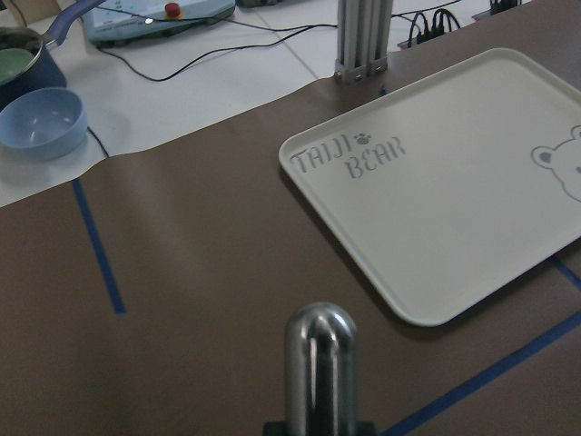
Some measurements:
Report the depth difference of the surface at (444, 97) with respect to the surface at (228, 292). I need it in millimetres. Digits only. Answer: 134
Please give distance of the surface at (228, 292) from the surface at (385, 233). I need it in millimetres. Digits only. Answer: 170
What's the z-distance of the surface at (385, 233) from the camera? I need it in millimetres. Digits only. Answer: 437
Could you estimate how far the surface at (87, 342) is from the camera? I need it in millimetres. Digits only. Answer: 390
